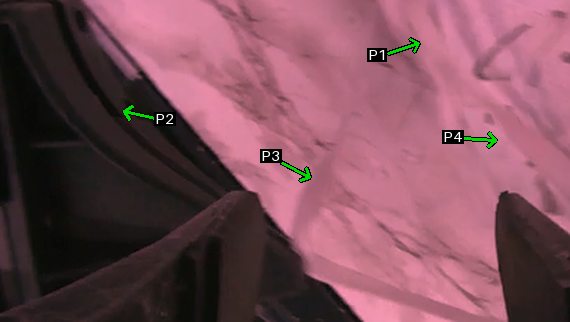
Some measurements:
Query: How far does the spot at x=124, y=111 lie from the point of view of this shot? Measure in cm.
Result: 20.7 centimetres.
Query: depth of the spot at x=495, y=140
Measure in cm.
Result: 28.3 centimetres.
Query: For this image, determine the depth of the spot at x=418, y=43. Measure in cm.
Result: 29.4 centimetres.
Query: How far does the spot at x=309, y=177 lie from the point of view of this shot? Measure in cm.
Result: 37.6 centimetres.
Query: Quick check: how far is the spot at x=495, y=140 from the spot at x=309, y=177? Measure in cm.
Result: 12.7 centimetres.
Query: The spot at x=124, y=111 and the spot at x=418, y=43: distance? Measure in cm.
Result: 15.0 centimetres.
